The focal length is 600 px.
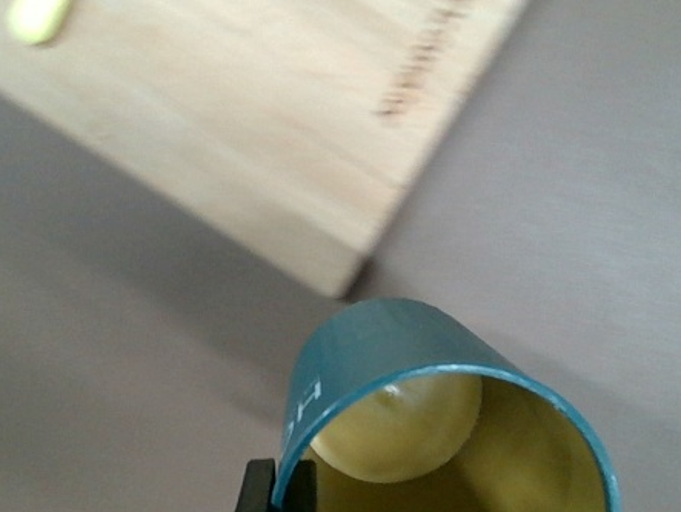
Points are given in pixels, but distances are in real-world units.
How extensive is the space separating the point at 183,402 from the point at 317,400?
20.6 cm

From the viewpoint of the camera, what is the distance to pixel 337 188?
0.290 metres

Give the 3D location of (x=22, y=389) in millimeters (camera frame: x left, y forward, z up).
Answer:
(186, 337, -78)

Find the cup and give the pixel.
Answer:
(369, 351)

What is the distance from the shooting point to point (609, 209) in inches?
11.22

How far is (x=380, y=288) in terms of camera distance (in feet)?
0.996

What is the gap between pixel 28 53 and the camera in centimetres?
30.7

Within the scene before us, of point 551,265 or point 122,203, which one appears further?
point 122,203

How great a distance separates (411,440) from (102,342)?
19.1 cm

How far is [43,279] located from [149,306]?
64 mm

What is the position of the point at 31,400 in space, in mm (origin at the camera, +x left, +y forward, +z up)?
(180, 337, -84)

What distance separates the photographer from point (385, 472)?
0.227 metres

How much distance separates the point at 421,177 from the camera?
0.963 feet

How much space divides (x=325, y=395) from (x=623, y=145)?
0.697 feet

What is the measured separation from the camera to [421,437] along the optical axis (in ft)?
0.737

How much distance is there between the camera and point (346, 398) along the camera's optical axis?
0.437 ft

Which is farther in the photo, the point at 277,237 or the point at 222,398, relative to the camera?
the point at 222,398

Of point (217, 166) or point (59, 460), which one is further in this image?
point (59, 460)

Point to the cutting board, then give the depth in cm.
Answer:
(288, 73), 28.6 cm
